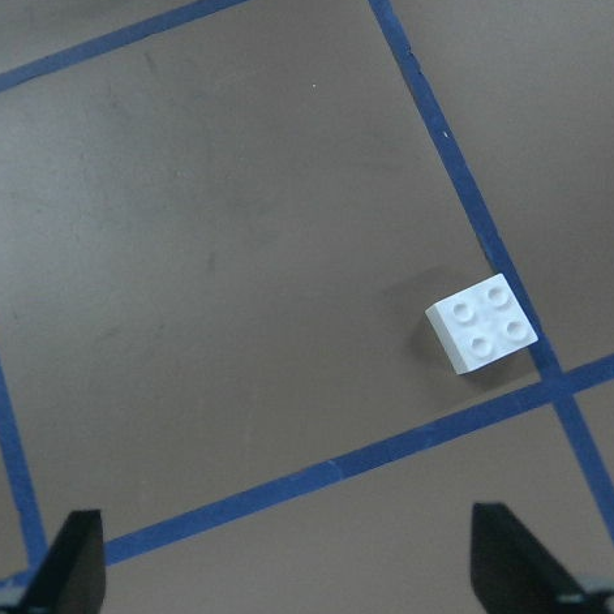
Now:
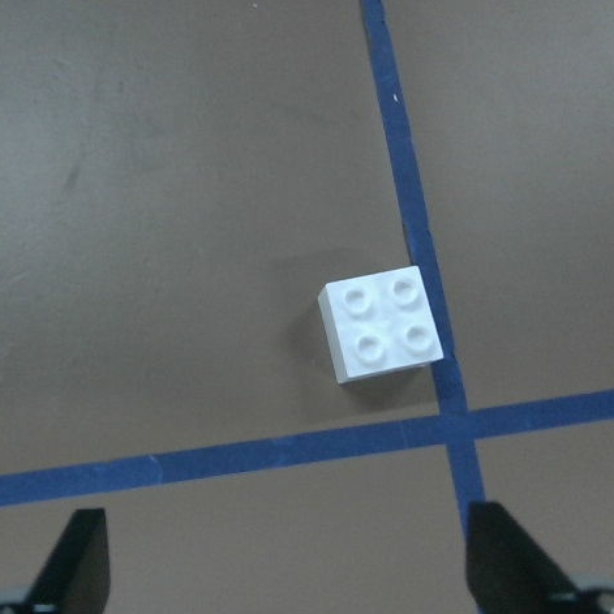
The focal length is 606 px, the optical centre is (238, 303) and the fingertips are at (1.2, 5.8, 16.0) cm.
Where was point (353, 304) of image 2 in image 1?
[460, 314]
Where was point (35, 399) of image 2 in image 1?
[231, 437]
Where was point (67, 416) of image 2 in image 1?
[258, 444]
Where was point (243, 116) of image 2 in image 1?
[328, 180]
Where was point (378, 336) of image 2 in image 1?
[485, 335]
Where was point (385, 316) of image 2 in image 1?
[486, 318]
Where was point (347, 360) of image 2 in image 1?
[465, 358]
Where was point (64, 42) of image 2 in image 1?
[174, 154]
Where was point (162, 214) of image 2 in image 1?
[287, 273]
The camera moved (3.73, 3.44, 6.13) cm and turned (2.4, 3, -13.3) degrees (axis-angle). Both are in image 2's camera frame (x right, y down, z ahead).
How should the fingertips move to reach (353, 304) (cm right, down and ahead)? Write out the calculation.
Same point in image 1: (460, 314)
Lens distortion: small
Without the rotation = (460, 314) rotated by (-2.4, -3, 13.3) degrees = (414, 385)
Shift in y = 385 - 304 = 81 px
Pixels from centre = 385 - 303 = 82 px
Depth = (focal length * move down - pixels from centre * move ahead) / shift = (606 * 3.44 - 82 * 6.13) / 81 = (2084.64 - 502.66) / 81 = 1581.98 / 81 = 19.5 cm
Right of the camera = (x - centre x) * depth / focal length = (353 - 238) * 19.5 / 606 = 3.7 cm
Down from the camera = (y - centre y) * depth / focal length = (304 - 303) * 19.5 / 606 = 0.0 cm
From the fingertips = (right, down, depth) - fingertips = (3.7, 0.0, 19.5) - (1.2, 5.8, 16.0) = (2.5, -5.8, 3.5) cm
If I closed now, would that point be between the fingertips? no
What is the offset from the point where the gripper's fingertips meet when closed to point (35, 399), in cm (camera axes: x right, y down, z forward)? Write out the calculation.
Same point in image 1: (231, 437)
Lens distortion: small
Without the rotation = (231, 437) rotated by (-2.4, -3, 13.3) degrees = (165, 455)
Shift in x = 165 - 35 = 130 px
Pixels from centre = 165 - 238 = -73 px
Depth = (focal length * move right - pixels from centre * move ahead) / shift = (606 * 3.73 - (-73) * 6.13) / 130 = (2260.38 - (-447.49)) / 130 = 2707.87 / 130 = 20.8 cm
Right of the camera = (x - centre x) * depth / focal length = (35 - 238) * 20.8 / 606 = -7.0 cm
Down from the camera = (y - centre y) * depth / focal length = (399 - 303) * 20.8 / 606 = 3.3 cm
From the fingertips = (right, down, depth) - fingertips = (-7.0, 3.3, 20.8) - (1.2, 5.8, 16.0) = (-8.2, -2.5, 4.8) cm
If I closed now, would that point be between the fingertips? no
